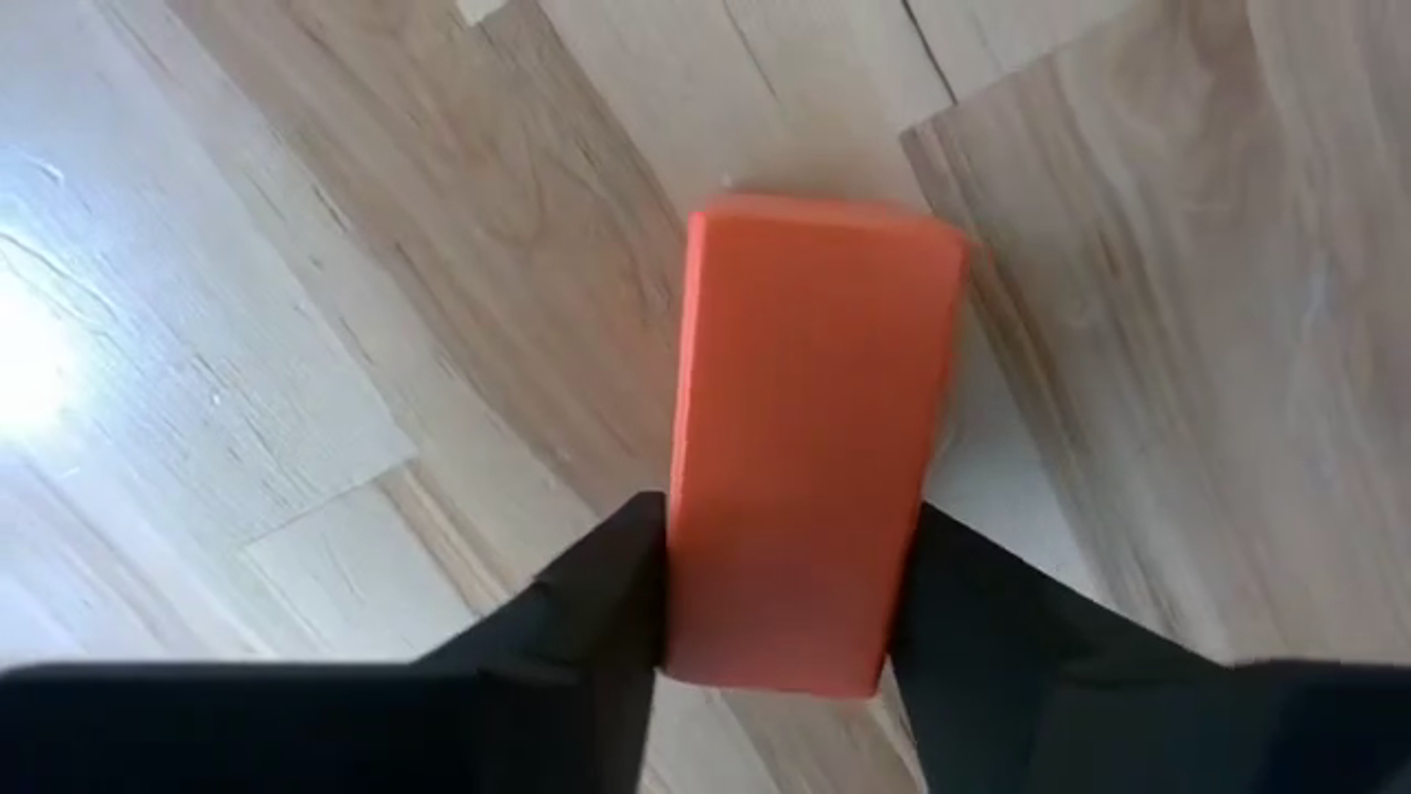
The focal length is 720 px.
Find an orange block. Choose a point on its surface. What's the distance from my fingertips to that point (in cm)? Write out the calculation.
Where the fingertips would meet: pixel (777, 528), depth ≈ 11.0 cm
Orange block: pixel (825, 279), depth ≈ 7.6 cm
Ahead = object depth - fingertip depth = 7.6 - 11.0 = -3.4 cm
Right of the fingertips ≈ 0.2 cm
Down from the fingertips ≈ -3.2 cm
Total distance = √(ahead² + right² + down²) = √((-3.4)² + 0.2² + (-3.2)²) = 4.7 cm
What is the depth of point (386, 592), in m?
0.131
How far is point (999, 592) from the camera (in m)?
0.073
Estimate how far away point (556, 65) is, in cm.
9.9
